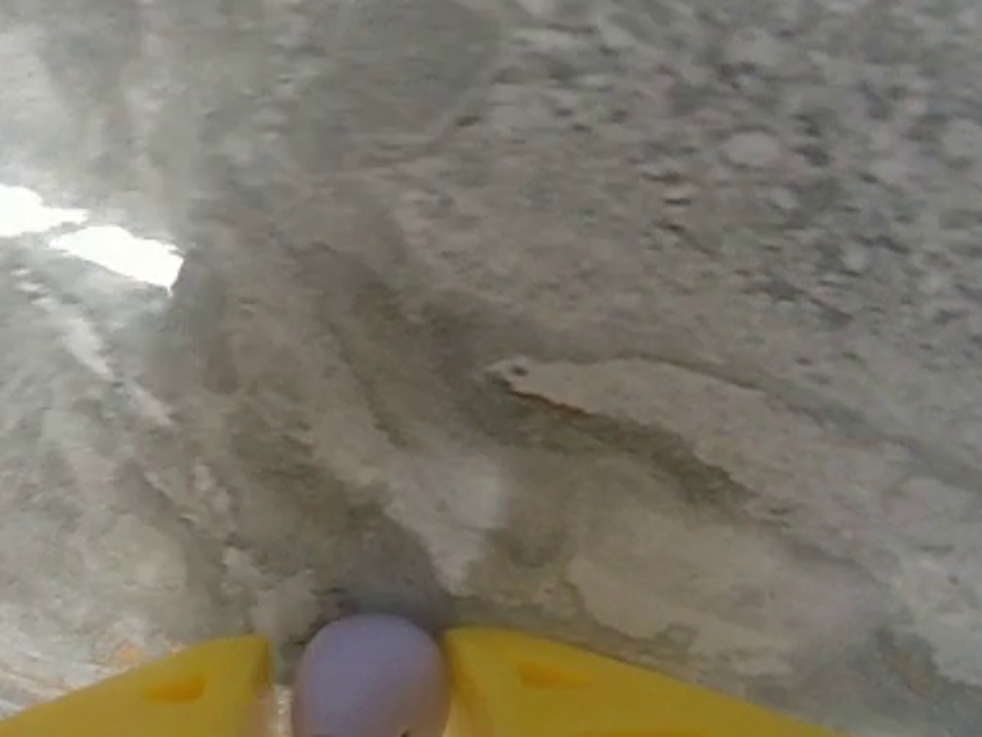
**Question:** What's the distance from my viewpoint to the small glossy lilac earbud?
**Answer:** 8.4 cm.

